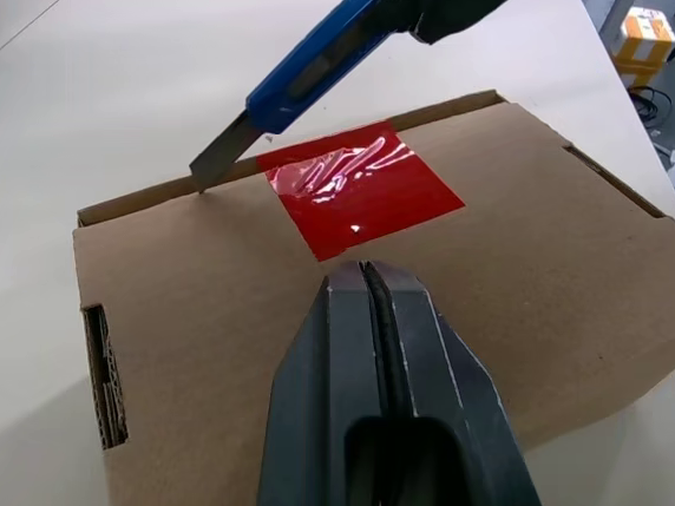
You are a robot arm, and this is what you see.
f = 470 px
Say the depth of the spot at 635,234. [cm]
12.2
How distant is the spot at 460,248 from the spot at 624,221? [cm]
4.7
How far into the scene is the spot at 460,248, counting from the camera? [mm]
120
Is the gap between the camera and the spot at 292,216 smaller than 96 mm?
no
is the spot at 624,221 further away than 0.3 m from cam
no
